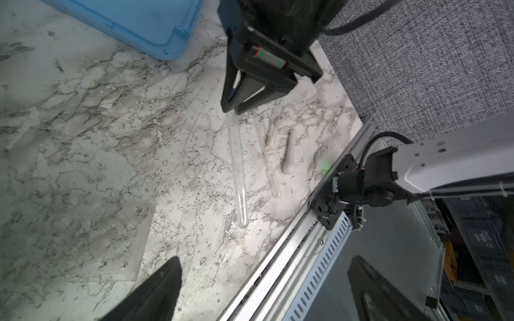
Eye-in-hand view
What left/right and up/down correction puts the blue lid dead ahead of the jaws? left 6.5 inches, up 5.7 inches
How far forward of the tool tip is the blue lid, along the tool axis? 10.9 inches
